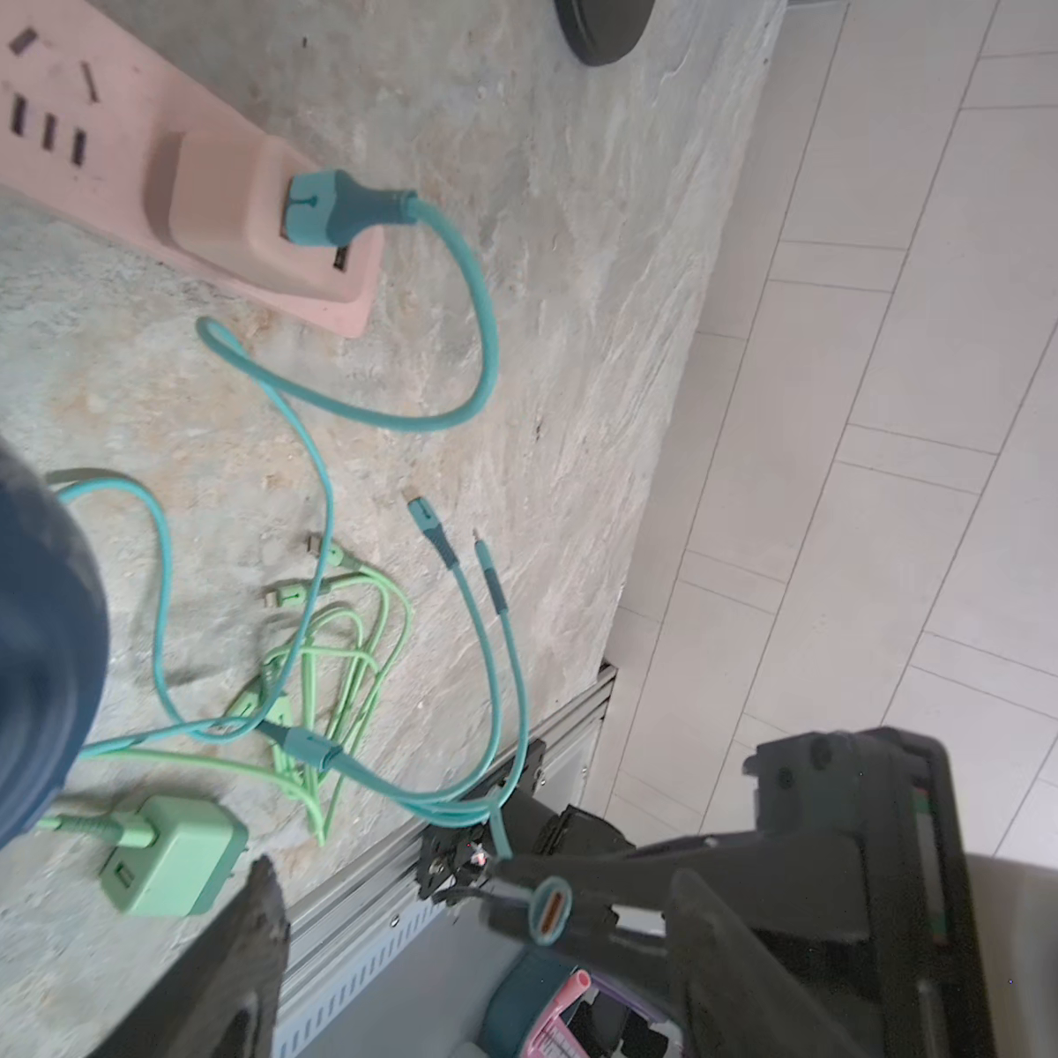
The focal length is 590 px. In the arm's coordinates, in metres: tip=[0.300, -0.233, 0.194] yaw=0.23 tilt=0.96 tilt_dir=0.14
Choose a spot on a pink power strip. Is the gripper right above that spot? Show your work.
Pink power strip: pixel (18, 90)
Where the gripper would land: (7, 547)
Gap right in the picture ≈ 0.029 m
Gap up in the picture ≈ 0.108 m
Picture right, in the arm's axes = (cos(yaw), sin(yaw)) = (cos(0.23), sin(0.23)) = (0.974, 0.228)
Picture up, in the arm's axes = (-sin(yaw), cos(yaw)) = (-0.228, 0.974)
Move = gap right · picture right + gap up · picture up = 0.029 · (0.974, 0.228) + 0.108 · (-0.228, 0.974) = (0.004, 0.112) m
New position = tip + move = (0.300, -0.233) + (0.004, 0.112) = (0.304, -0.121) m
Length of the move = √(0.004² + 0.112²) = 0.112 m
Lined up (within 0.02 m)? 0.112 ≥ 0.02, so no
